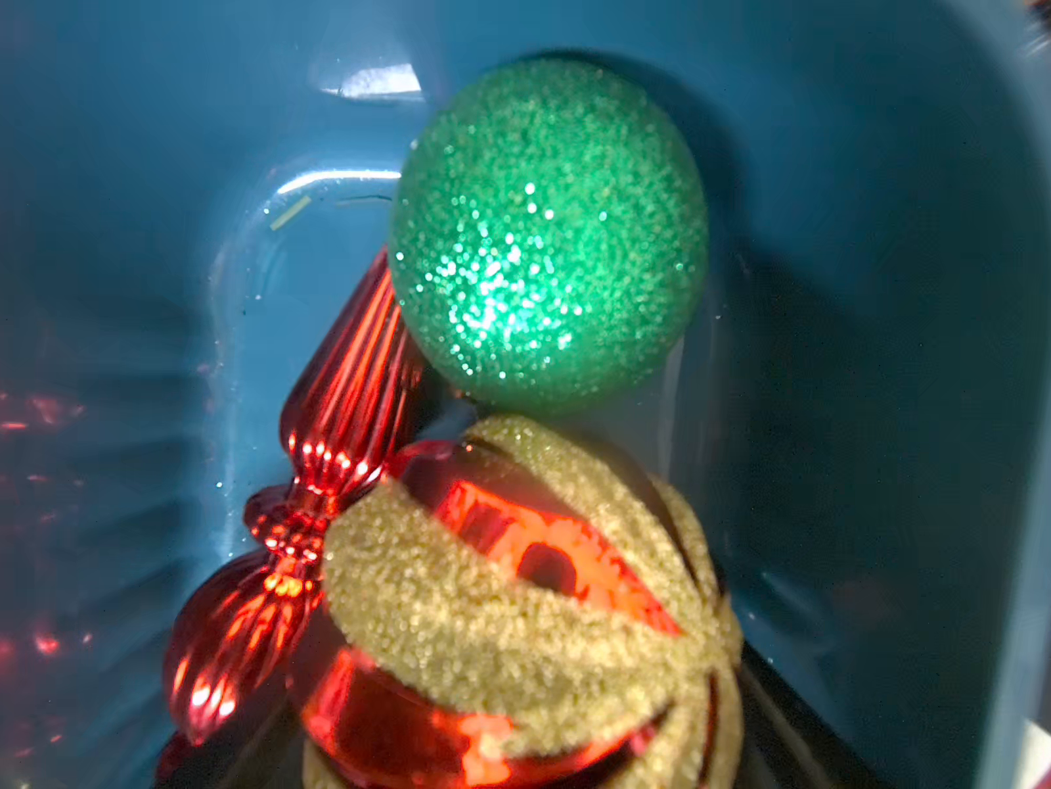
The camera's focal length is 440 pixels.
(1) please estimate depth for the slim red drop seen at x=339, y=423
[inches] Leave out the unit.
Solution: 3.8
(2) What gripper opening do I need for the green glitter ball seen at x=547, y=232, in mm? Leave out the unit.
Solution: 57
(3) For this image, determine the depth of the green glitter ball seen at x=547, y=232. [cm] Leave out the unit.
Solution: 7.1
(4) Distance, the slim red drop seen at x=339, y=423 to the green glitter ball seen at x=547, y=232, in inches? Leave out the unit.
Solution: 2.3
